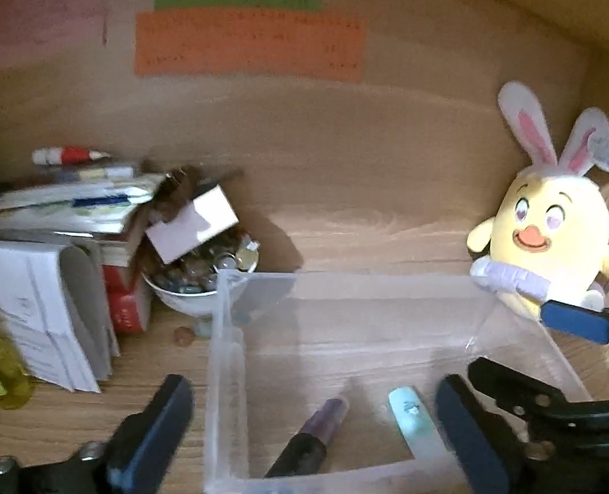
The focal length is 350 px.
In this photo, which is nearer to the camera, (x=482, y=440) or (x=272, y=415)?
(x=482, y=440)

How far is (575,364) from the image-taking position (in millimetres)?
299

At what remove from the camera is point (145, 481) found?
0.065 metres

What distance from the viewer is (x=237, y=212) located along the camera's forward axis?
1.181 feet

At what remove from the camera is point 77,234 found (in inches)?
7.44

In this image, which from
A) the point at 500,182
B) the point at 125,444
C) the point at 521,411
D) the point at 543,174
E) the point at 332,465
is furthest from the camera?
the point at 500,182

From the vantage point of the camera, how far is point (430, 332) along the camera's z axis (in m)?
0.324

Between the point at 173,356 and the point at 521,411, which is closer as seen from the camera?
the point at 521,411

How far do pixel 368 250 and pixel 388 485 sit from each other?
0.291 metres

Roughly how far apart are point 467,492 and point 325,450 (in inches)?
4.56

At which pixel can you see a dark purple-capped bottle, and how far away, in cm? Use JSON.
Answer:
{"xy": [309, 439], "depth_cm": 19.3}

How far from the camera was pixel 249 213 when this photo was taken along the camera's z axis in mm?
363

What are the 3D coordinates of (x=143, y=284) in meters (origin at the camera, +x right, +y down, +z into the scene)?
(-0.142, 0.031, 0.286)

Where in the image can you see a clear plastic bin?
(224,373)

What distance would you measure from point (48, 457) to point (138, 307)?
149 mm

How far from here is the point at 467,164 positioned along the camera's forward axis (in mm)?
381

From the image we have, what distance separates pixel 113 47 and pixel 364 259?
36.1 cm

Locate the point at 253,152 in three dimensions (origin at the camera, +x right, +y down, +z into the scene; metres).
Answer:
(-0.050, -0.093, 0.331)

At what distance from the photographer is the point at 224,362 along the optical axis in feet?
0.649
